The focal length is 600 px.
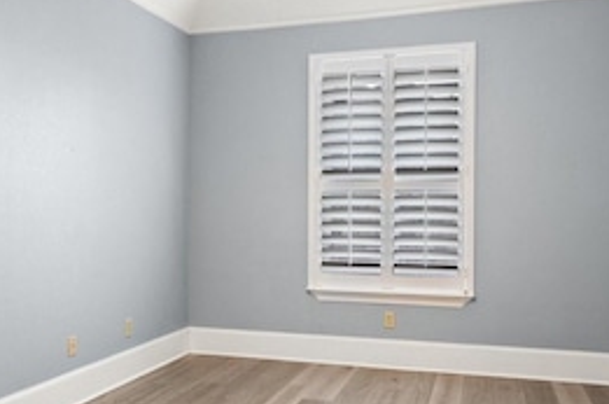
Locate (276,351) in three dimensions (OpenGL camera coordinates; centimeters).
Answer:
(-21, -114, -450)

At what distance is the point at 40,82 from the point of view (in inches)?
125

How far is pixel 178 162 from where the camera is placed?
15.1ft

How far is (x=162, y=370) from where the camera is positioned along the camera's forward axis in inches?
163

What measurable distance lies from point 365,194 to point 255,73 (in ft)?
4.18

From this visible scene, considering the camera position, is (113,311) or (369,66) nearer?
(113,311)

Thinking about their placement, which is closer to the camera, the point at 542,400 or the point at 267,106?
the point at 542,400

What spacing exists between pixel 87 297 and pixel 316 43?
96.4 inches

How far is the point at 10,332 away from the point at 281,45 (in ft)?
9.19

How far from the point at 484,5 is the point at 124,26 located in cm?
242

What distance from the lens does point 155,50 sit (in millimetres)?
4283

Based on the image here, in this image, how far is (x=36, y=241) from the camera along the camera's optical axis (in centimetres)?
311

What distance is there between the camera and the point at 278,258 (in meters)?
4.55

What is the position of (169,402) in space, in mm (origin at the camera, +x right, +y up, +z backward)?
(-783, -1165, -3421)

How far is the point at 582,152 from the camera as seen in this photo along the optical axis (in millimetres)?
3961

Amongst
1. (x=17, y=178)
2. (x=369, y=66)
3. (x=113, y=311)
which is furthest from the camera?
(x=369, y=66)

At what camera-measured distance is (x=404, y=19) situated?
14.3ft

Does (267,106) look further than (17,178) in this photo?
Yes

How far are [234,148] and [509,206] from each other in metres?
2.09

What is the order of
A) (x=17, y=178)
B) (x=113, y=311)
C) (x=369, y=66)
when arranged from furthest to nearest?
(x=369, y=66)
(x=113, y=311)
(x=17, y=178)

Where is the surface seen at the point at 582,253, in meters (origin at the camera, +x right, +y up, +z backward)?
(1.83, -0.34, -3.94)

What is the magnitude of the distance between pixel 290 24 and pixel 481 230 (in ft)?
6.83

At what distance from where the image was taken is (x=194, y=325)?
469 centimetres
